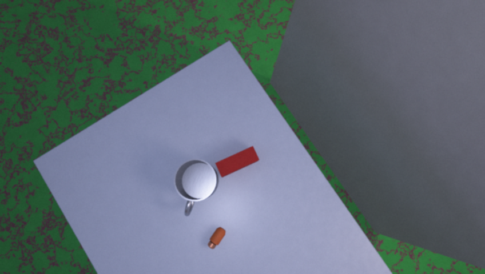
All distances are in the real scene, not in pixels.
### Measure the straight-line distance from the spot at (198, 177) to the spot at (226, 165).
around 84 mm

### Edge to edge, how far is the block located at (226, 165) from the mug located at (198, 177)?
around 7 mm

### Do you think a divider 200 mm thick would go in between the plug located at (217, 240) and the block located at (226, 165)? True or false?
false

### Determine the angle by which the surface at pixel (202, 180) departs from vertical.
around 90°

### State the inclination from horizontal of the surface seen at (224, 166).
around 0°

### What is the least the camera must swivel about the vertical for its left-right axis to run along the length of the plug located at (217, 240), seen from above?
around 55°

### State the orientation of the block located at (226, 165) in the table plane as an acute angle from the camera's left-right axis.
around 25°

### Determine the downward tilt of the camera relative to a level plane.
around 81°

